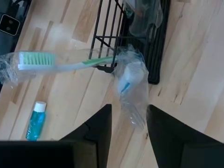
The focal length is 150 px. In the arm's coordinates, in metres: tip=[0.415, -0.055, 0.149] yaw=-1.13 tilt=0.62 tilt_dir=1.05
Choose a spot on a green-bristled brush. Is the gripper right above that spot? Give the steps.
Green-bristled brush: pixel (48, 66)
Going straight down, the gripper lands at: (157, 107)
Offset right in the image ≈ -0.069 m
Offset up in the image ≈ 0.037 m
Image right, in the arm's axes = (cos(yaw), sin(yaw)) = (cos(-1.13), sin(-1.13)) = (0.427, -0.904)
Image up, in the arm's axes = (-sin(yaw), cos(yaw)) = (0.904, 0.427)
Move = offset right * image right + offset up * image up = -0.069 * (0.427, -0.904) + 0.037 * (0.904, 0.427) = (0.004, 0.078) m
Goal = tip + move = (0.415, -0.055) + (0.004, 0.078) = (0.419, 0.023) m
Distance to move = sqrt(0.004^2 + 0.078^2) = 0.078 m
Lined up (within 0.02 m)? 0.078 >= 0.02, so no
